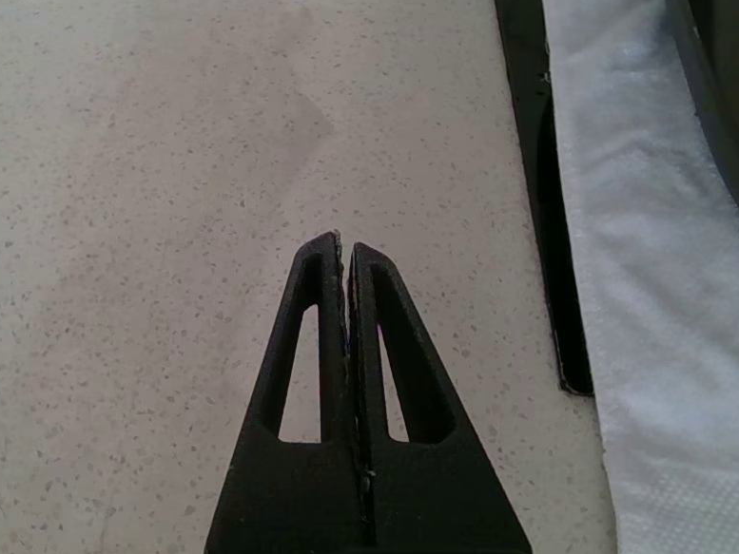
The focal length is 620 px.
estimated depth of the point at (146, 347): 287 millimetres
the point at (33, 212) or the point at (359, 40) farther away: the point at (359, 40)
the point at (548, 307) range from camera: 341 millimetres
distant one of the point at (238, 381), the point at (430, 279): the point at (430, 279)
the point at (152, 297) depth estimate: 300 millimetres
